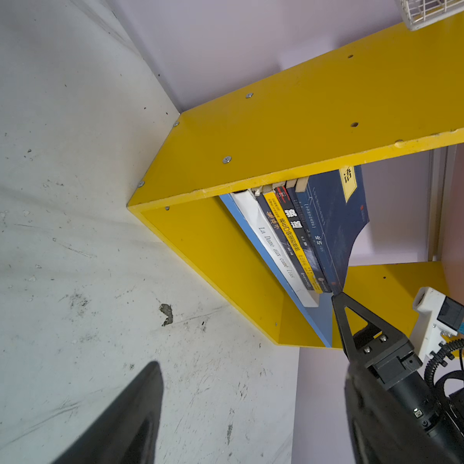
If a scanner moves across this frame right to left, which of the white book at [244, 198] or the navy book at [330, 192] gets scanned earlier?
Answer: the navy book
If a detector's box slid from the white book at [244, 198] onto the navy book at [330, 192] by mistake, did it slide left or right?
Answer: right
